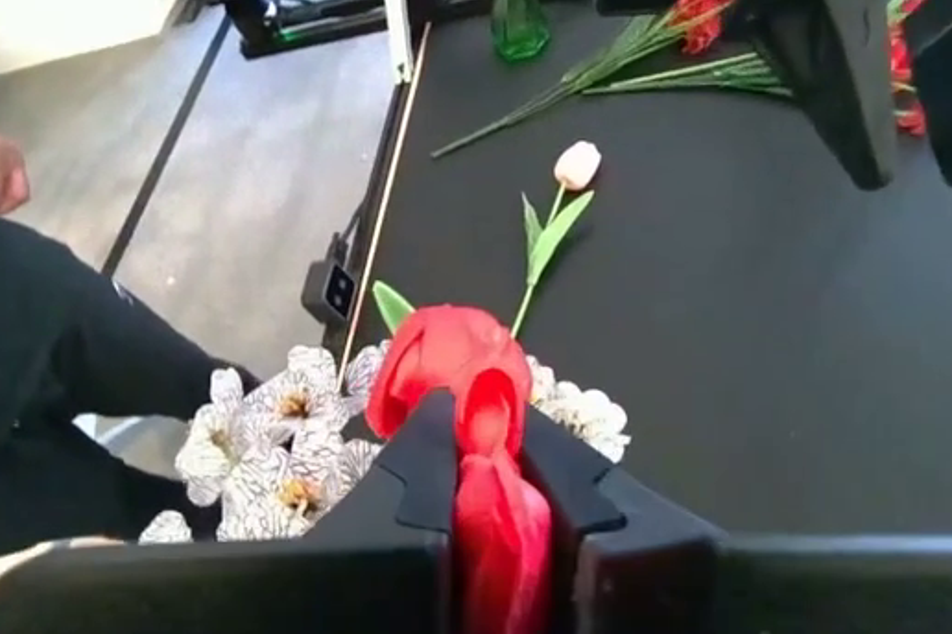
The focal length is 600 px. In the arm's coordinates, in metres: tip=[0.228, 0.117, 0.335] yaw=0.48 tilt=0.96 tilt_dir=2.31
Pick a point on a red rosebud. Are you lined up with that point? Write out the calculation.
Red rosebud: at (452, 373)
Spot straight below the gripper: (629, 606)
Offset right in the image ≈ -0.004 m
Offset up in the image ≈ 0.004 m
Image right, in the arm's axes = (cos(yaw), sin(yaw)) = (cos(0.48), sin(0.48)) = (0.887, 0.462)
Image up, in the arm's axes = (-sin(yaw), cos(yaw)) = (-0.462, 0.887)
Move = offset right × image right + offset up × image up = -0.004 × (0.887, 0.462) + 0.004 × (-0.462, 0.887) = (-0.005, 0.002) m
New position = tip + move = (0.228, 0.117) + (-0.005, 0.002) = (0.223, 0.119) m
Length of the move = √((-0.005)² + 0.002²) = 0.005 m
Lined up (within 0.02 m)? 0.005 < 0.02, so yes
